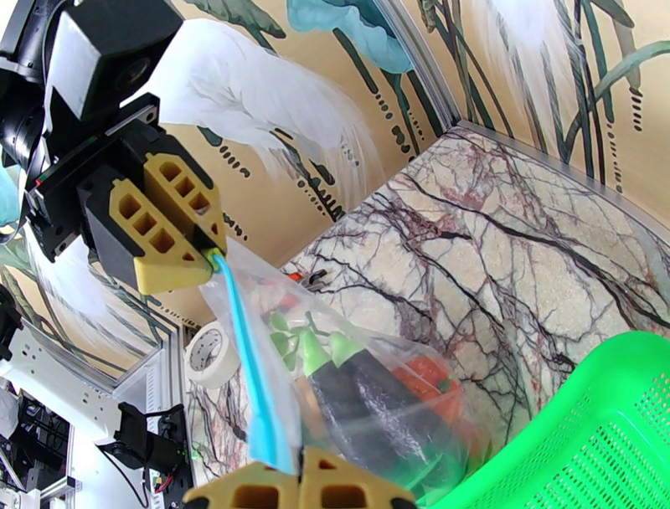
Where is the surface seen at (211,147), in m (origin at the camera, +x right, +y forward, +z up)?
(-0.157, 0.512, 0.173)

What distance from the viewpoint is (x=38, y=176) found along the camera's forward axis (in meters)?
0.133

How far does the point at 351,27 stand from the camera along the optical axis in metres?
0.472

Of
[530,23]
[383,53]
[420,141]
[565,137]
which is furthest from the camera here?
[420,141]

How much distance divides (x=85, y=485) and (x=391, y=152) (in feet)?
3.229

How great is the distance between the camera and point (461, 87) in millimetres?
507

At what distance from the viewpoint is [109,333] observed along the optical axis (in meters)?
0.627

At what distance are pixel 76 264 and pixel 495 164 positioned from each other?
711mm

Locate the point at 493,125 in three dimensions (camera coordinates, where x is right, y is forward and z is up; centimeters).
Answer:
(30.2, 49.5, 22.4)

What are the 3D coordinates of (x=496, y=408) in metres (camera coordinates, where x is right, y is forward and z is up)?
(0.178, 0.282, -0.144)

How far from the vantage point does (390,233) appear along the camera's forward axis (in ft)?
1.631

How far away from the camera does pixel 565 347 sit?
0.266m

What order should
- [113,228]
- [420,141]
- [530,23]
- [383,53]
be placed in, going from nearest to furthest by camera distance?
[113,228] < [530,23] < [383,53] < [420,141]

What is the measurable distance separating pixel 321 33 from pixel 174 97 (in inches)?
9.69

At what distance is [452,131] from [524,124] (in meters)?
0.141

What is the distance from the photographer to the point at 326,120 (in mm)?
551

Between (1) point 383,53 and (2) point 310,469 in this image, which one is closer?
(2) point 310,469

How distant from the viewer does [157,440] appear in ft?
1.380

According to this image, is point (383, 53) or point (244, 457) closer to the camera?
point (244, 457)

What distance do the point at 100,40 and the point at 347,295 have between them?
0.434 m

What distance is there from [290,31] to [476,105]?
1.073 feet

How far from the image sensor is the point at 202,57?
16.99 inches

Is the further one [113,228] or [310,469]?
[113,228]
